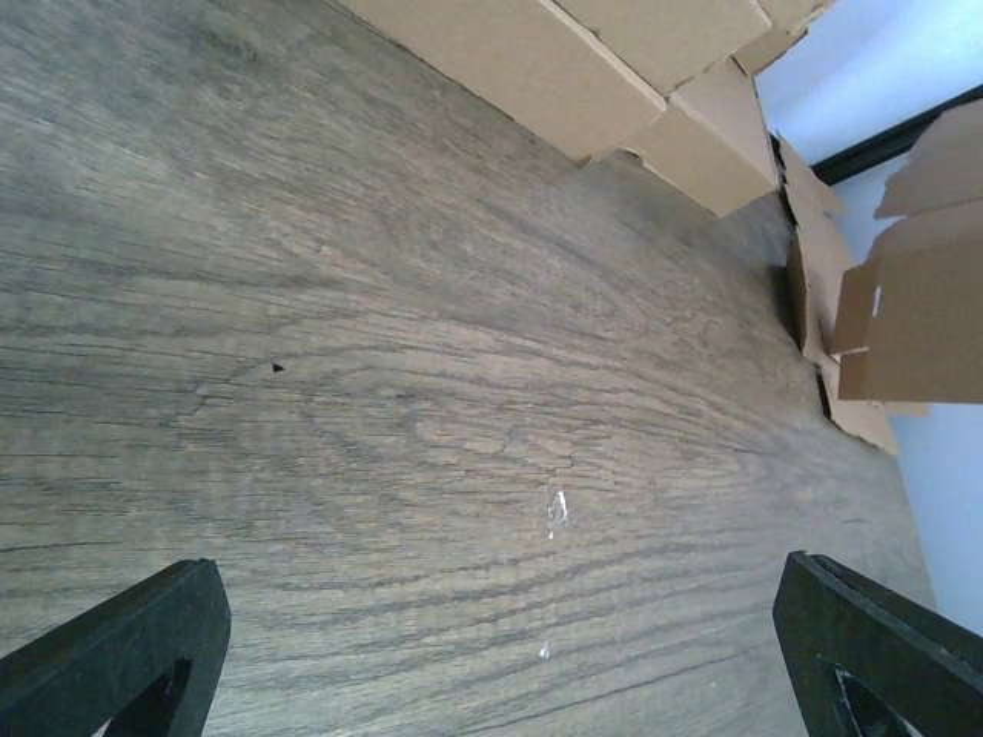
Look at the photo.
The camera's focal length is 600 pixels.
**Could you tell me the side and height adjustment to line the gripper up with the box seen at [708, 145]?
a) left by 148 mm, then up by 40 mm
b) left by 148 mm, then down by 40 mm
c) right by 148 mm, then up by 40 mm
d) right by 148 mm, then down by 40 mm**
c) right by 148 mm, then up by 40 mm

**How far forward of the tool tip is the box seen at [708, 145], along the tool axis?
a) 904 mm
b) 585 mm
c) 379 mm**
c) 379 mm

